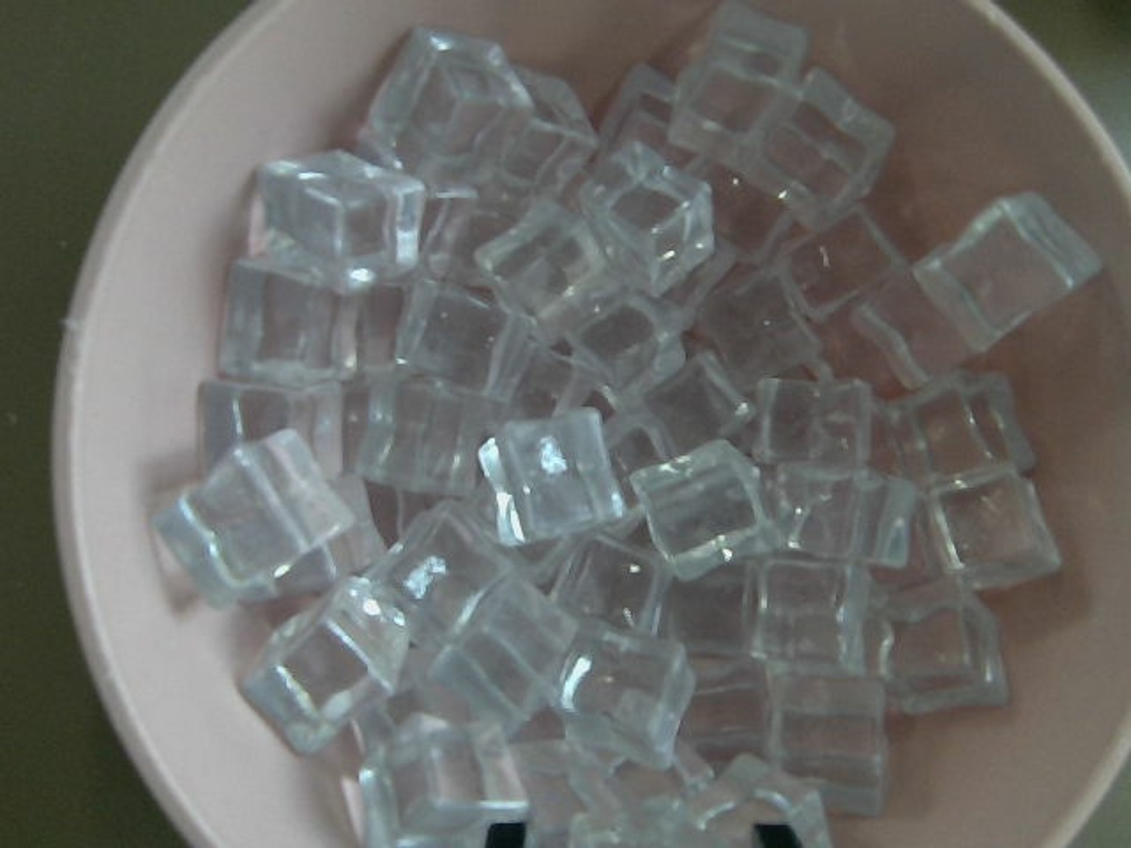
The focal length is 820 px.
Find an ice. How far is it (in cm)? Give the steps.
Position in the image: (340, 212)
Edges: (267, 233), (422, 209)
Size in pixels = √((422 - 267)² + (233 - 209)²) = 157 px
Actual size ≈ 3.0 cm
Distance = focal length × actual size / size in pixels = 820 × 3.0 / 157 = 15.7 cm
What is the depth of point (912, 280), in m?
0.18
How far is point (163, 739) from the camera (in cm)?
13.9
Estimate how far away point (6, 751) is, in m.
0.21
